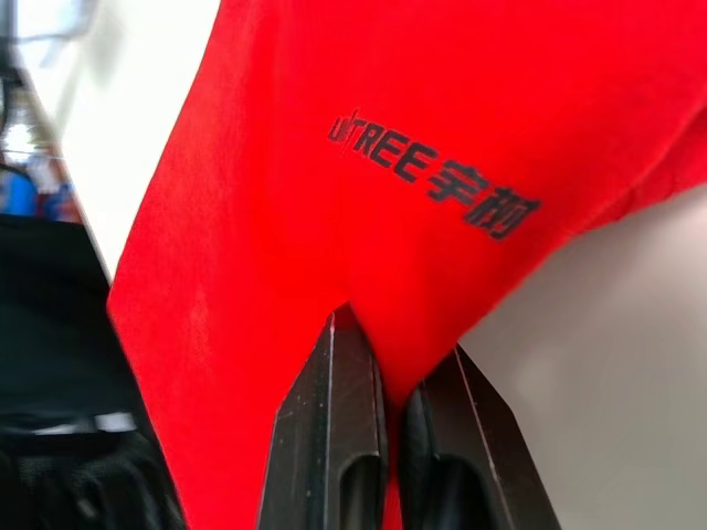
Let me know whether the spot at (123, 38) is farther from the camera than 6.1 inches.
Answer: Yes
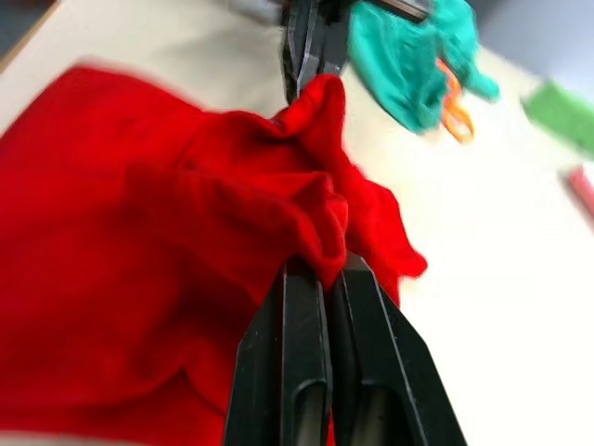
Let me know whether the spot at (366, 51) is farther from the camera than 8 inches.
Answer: Yes
